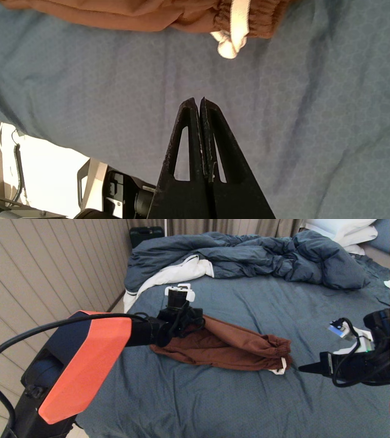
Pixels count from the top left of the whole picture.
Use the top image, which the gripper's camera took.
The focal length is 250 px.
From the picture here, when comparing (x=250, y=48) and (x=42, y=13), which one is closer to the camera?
(x=250, y=48)

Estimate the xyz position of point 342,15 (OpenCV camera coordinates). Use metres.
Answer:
(0.096, -0.061, 0.167)

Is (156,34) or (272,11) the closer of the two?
(272,11)

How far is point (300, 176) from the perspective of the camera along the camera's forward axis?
0.203 m

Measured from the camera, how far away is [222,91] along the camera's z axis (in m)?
0.213

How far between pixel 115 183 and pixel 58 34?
0.593m

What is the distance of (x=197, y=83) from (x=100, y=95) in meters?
0.119

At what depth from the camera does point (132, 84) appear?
24.9 centimetres

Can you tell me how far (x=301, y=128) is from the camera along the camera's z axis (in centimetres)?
19.4

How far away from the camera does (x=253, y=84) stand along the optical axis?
20.2cm

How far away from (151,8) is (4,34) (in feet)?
0.777

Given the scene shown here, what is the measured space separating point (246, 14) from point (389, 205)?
0.172 meters

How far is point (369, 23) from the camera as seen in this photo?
16.2cm

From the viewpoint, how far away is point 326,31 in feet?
0.571

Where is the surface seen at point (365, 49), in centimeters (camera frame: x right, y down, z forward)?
(10.9, -3.9, 16.6)

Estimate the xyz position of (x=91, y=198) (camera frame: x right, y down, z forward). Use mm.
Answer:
(-328, 281, 741)

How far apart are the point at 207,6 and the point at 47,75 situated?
0.229m

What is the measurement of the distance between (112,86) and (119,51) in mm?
39

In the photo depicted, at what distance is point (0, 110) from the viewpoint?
1.136ft

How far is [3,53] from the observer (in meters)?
0.310

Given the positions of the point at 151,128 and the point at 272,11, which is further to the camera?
the point at 151,128
